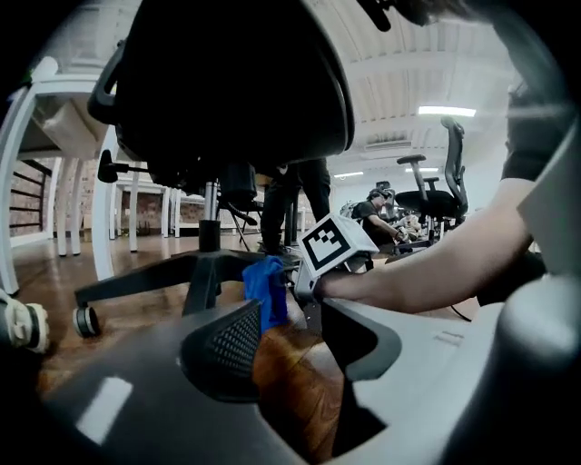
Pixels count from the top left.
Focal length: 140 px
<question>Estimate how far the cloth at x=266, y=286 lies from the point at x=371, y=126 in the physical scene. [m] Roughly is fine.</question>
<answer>4.61</answer>
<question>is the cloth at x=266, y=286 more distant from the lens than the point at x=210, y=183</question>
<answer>no</answer>
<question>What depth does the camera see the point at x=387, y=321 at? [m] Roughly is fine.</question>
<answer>0.05</answer>
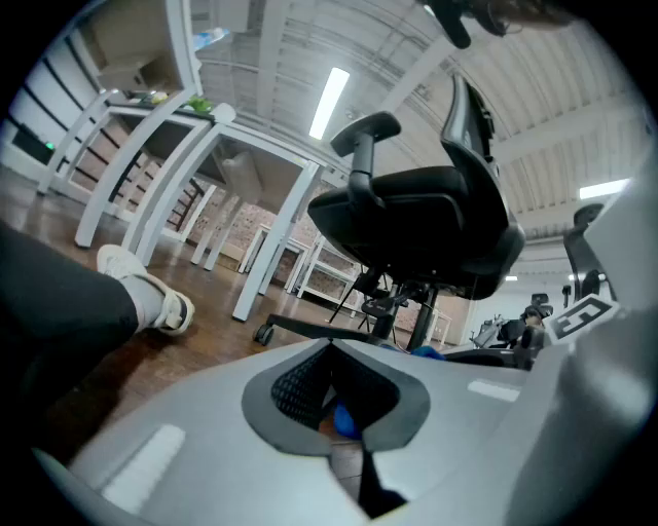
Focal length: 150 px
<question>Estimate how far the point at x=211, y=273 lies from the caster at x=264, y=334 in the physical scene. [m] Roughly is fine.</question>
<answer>0.99</answer>
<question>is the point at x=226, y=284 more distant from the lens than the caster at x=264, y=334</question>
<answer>yes</answer>
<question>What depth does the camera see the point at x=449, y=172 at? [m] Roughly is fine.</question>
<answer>0.20</answer>
